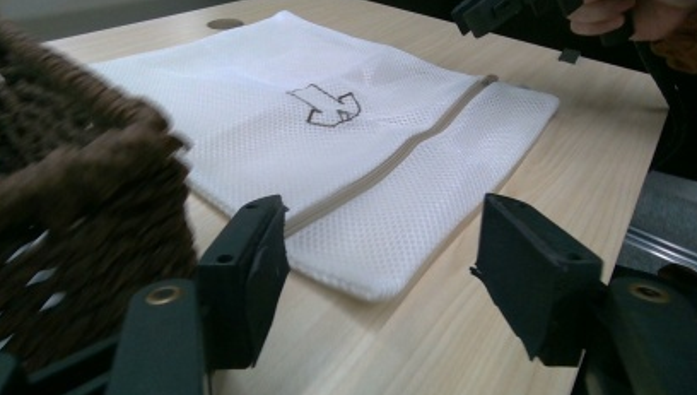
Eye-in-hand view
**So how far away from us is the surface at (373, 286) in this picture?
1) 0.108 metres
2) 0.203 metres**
2) 0.203 metres

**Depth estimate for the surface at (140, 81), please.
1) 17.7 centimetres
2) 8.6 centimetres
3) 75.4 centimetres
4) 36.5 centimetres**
4) 36.5 centimetres

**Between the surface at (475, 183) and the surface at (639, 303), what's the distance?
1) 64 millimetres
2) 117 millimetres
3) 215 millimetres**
3) 215 millimetres

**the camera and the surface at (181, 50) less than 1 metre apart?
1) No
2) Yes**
2) Yes

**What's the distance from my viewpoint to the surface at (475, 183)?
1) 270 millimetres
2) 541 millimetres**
1) 270 millimetres

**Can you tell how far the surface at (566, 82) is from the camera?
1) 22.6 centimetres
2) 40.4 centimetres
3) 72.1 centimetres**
2) 40.4 centimetres

